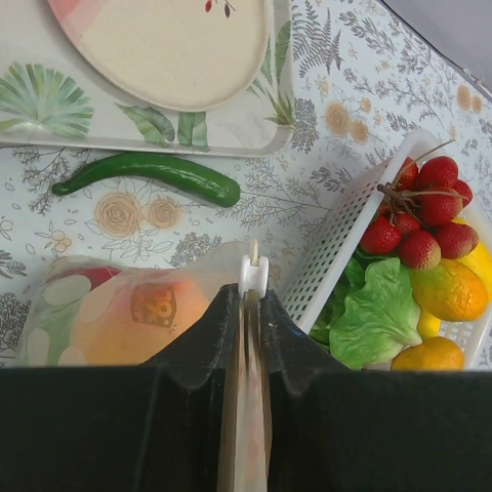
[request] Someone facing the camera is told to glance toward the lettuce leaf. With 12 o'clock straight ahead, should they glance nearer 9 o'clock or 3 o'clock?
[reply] 9 o'clock
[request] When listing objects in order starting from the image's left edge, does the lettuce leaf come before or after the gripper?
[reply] after
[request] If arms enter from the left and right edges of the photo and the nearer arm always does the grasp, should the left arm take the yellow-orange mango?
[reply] no
